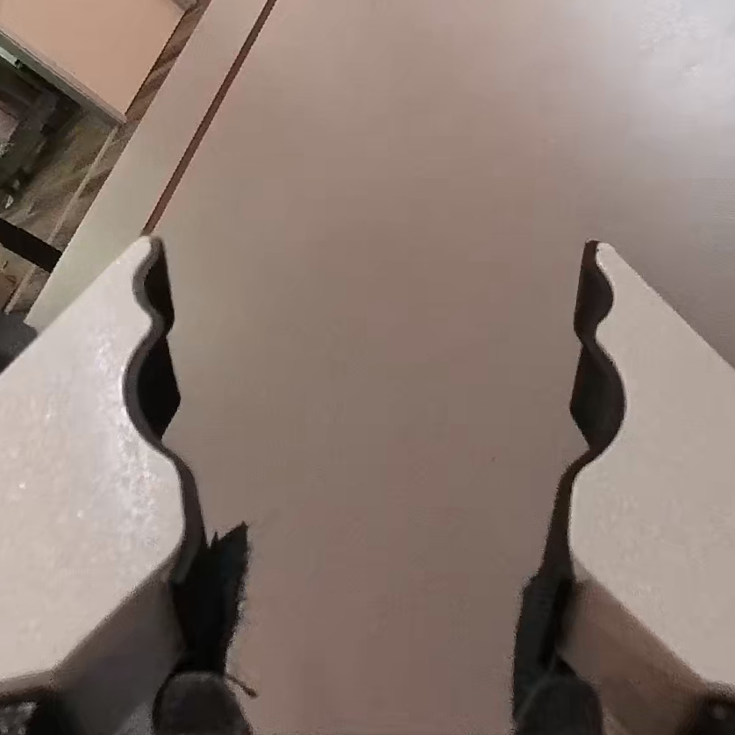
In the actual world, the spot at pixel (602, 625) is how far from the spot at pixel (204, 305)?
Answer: ~310 millimeters
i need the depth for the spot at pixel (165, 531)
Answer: ~75 millimeters
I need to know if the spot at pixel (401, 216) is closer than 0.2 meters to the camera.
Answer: no
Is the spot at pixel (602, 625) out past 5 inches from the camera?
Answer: no
